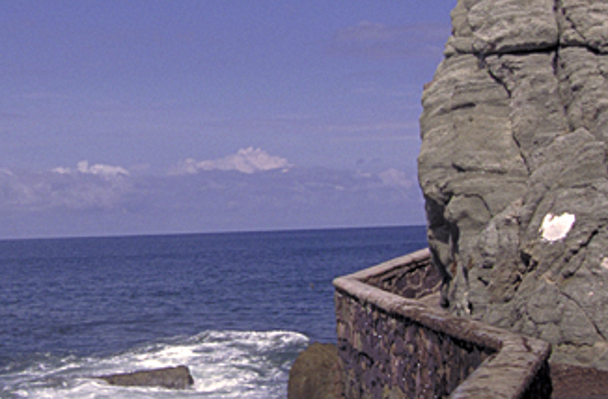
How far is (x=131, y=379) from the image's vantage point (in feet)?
77.1

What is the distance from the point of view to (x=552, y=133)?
10.8 metres

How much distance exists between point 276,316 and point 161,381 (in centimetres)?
1841

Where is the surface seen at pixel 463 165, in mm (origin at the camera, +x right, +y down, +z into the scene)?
(2001, -447, 11440)

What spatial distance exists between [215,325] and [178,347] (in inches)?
282

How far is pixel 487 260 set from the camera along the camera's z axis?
420 inches

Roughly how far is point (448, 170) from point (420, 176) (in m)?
0.51

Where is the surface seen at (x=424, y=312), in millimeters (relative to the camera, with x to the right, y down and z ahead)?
(1184, 1116, 9081)

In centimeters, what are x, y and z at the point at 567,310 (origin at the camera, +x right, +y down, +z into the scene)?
(274, 115, 966)

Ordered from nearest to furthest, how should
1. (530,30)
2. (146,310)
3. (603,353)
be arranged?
(603,353) < (530,30) < (146,310)

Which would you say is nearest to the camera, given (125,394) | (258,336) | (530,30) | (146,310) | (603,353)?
(603,353)

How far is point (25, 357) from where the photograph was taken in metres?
29.3

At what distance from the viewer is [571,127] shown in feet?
35.1

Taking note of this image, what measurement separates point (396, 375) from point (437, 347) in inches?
61.0

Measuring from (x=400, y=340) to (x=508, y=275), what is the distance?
152 cm

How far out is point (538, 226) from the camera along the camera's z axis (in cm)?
1034

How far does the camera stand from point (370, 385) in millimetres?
11389

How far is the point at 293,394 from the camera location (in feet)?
45.2

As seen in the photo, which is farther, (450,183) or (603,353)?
(450,183)

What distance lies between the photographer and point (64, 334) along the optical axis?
116 feet

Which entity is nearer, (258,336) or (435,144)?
(435,144)

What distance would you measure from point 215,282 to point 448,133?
53.0m

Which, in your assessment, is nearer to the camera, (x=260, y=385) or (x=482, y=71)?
(x=482, y=71)
